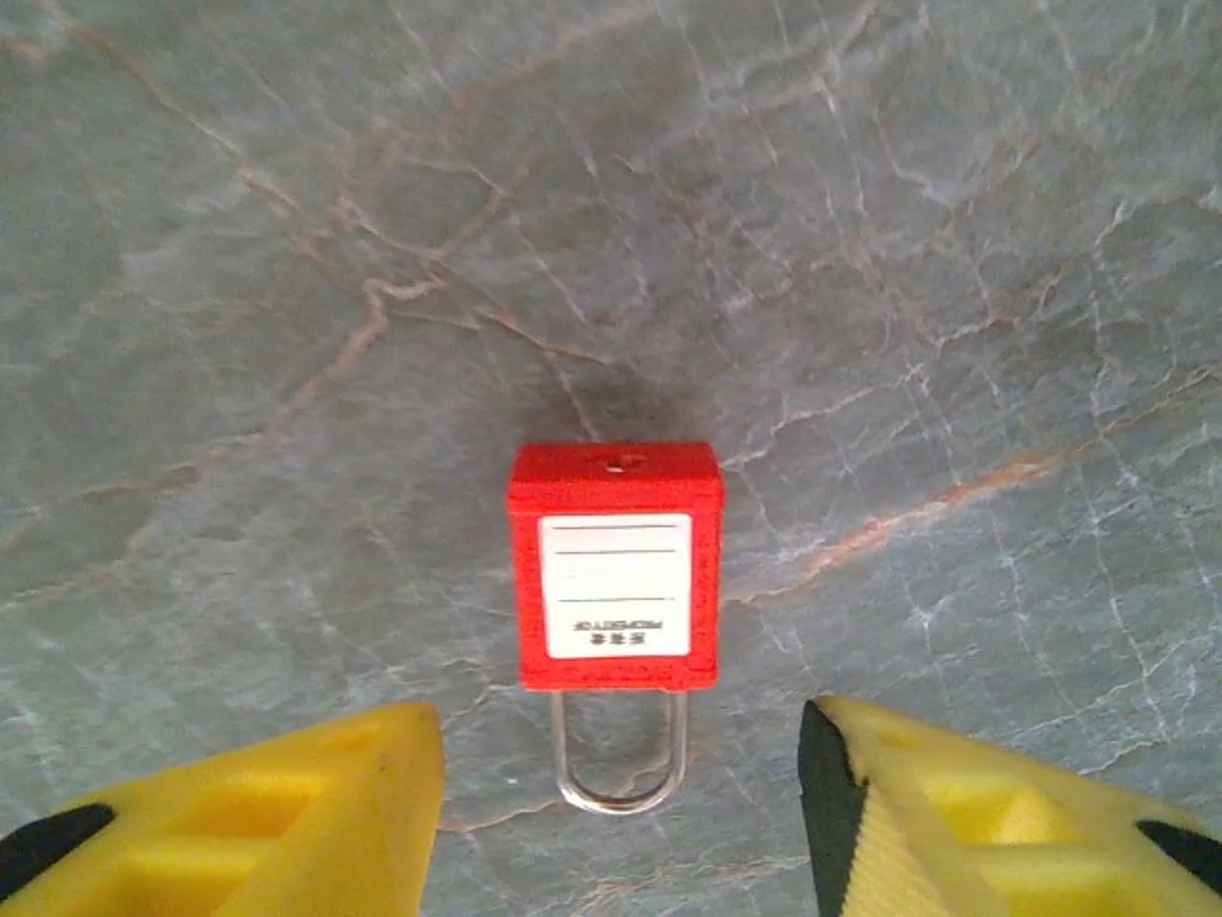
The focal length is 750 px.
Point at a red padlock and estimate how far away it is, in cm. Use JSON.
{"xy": [615, 593], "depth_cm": 13.9}
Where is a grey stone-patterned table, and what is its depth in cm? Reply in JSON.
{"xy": [230, 249], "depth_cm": 13.7}
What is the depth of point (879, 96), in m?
0.127
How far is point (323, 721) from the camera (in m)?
0.175
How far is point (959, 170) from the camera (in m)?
0.131
